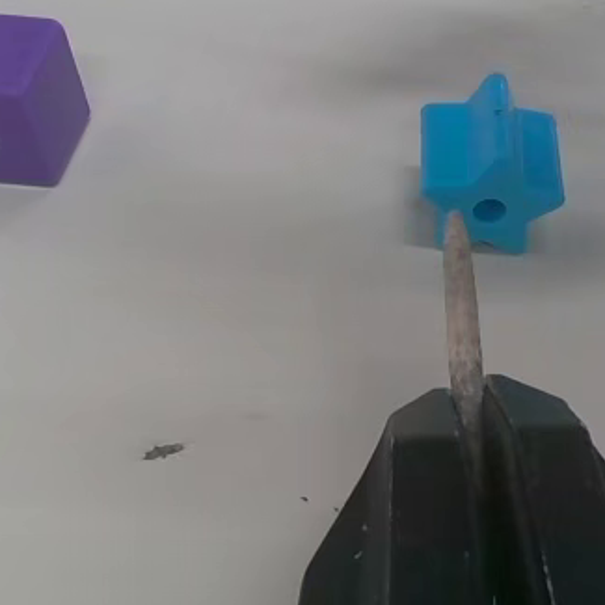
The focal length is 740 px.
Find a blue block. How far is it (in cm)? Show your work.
Pixel: (488, 151)
Endpoints: (492, 75), (492, 244)
Span in the image = 244 − 75 = 169 px
Actual span ≈ 3.8 cm
Depth = focal length × actual span ÷ span in the image = 740 × 3.8 ÷ 169 = 16.6 cm
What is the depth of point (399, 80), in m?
0.21
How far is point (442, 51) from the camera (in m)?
0.22
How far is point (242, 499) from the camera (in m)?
0.13
